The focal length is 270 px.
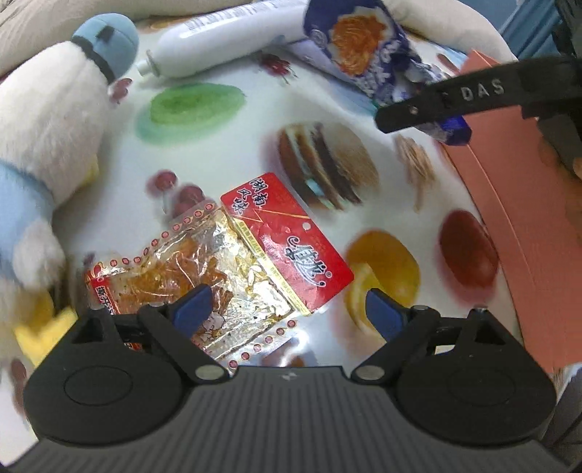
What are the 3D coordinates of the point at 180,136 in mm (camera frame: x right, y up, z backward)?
(-94, 78, -207)

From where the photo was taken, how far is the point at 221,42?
0.704 feet

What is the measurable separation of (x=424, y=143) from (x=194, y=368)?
30.8 cm

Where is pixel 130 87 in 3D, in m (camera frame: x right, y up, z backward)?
(-0.172, 0.150, -0.223)

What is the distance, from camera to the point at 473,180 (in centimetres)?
25.2

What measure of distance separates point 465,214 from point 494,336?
21.4 centimetres

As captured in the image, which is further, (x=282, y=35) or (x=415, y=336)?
(x=282, y=35)

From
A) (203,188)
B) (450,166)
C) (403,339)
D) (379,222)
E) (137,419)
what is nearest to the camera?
(137,419)

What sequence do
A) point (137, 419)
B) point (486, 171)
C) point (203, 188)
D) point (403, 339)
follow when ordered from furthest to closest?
point (486, 171) → point (203, 188) → point (403, 339) → point (137, 419)

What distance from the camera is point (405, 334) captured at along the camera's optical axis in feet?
0.255

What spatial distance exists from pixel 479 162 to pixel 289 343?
265 millimetres

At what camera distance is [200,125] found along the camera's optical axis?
0.216m

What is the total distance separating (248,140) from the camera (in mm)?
219

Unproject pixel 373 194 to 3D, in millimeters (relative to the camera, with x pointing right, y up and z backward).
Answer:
(70, 29, -223)

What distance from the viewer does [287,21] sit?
0.233m

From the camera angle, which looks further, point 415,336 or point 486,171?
point 486,171

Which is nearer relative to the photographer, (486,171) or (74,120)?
(74,120)

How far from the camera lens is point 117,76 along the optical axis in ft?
0.519

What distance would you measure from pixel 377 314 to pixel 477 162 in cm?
23.0

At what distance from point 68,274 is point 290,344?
0.161 metres

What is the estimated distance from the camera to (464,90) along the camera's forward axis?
3.92 inches

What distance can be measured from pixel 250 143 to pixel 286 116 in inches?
2.00

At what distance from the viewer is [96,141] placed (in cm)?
14.2
